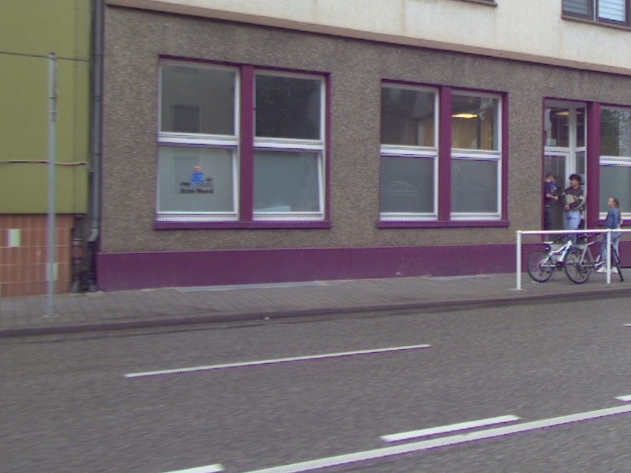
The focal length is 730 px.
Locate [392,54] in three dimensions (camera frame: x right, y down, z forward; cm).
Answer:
(147, -332, 1365)

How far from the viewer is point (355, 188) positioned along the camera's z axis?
1351 cm

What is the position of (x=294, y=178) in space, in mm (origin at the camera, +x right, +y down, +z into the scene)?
(-359, -1002, 13321)

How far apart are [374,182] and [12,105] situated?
605 cm

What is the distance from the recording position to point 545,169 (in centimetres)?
1553

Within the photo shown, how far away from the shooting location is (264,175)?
1311 cm

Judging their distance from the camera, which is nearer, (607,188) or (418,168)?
(418,168)

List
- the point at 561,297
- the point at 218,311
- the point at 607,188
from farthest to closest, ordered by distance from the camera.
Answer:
the point at 607,188 > the point at 561,297 > the point at 218,311

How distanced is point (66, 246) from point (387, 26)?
6726mm

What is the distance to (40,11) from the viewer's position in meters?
11.3

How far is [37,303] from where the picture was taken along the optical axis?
33.9 ft

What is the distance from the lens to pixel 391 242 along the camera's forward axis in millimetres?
13796

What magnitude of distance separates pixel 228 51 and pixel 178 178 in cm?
223

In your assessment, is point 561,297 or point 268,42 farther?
point 268,42

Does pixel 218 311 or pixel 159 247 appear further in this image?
pixel 159 247

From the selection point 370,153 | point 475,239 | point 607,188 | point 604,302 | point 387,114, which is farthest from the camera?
point 387,114

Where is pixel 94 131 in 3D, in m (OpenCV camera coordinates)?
(-3.38, -1.58, 11.82)

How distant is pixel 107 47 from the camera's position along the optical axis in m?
11.8

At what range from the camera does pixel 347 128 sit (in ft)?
43.9

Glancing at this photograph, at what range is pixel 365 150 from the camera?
13.5 m

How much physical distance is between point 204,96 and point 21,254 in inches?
270

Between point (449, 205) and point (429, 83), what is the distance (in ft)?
7.84

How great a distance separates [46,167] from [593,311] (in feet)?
27.1
